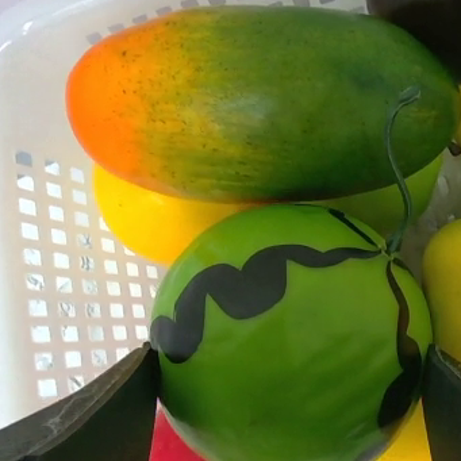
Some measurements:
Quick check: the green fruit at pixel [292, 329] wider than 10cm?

no

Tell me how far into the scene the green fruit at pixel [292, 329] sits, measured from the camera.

I'd say 12.5cm.

